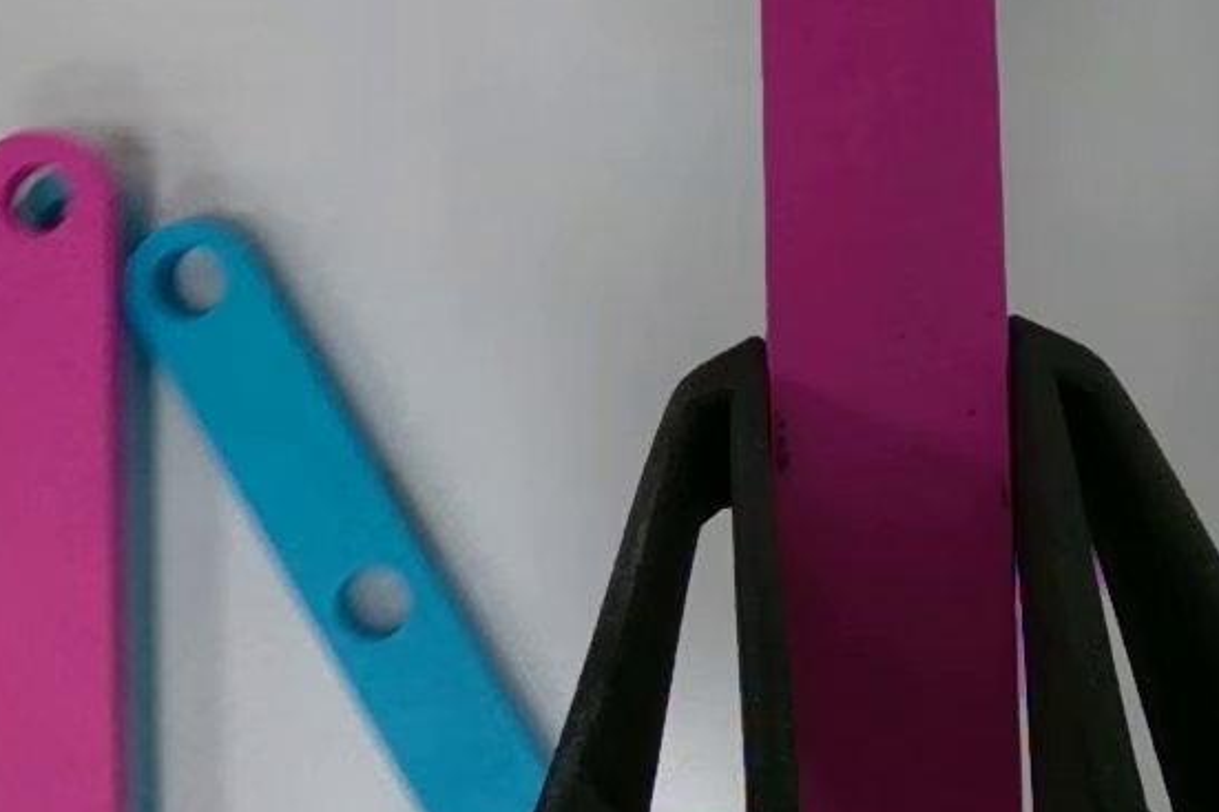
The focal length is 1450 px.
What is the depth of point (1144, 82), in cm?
20.4
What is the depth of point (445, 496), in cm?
20.3
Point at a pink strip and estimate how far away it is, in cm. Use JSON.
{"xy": [886, 246], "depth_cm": 12.4}
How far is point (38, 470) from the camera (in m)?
0.192
